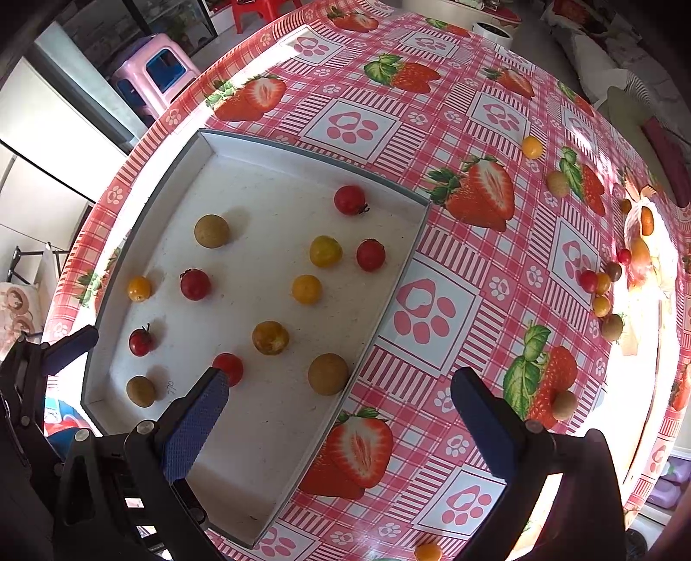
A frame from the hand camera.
the surface at <318, 515> depth:
16.0 cm
distance the white tray at <207, 143> to the surface at <562, 268>:
34.7 cm
the white tray at <207, 143> vs the brown fruit at <328, 373> nearer:
the brown fruit
camera depth of the surface at <431, 477>:
16.0 cm
